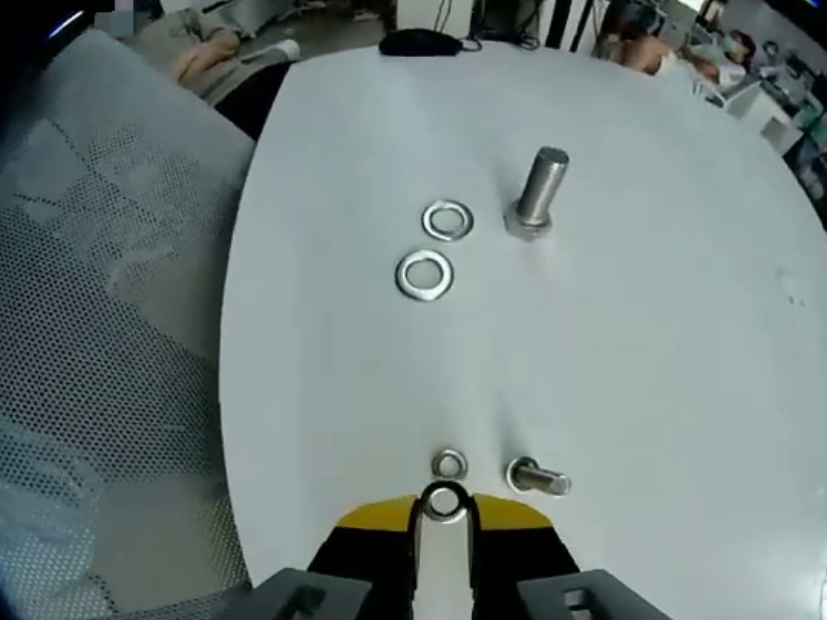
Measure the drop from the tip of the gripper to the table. The tips are 4.6 cm up.
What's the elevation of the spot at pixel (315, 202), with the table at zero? Its height is 0.0 cm.
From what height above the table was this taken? The camera is at 18.3 cm.
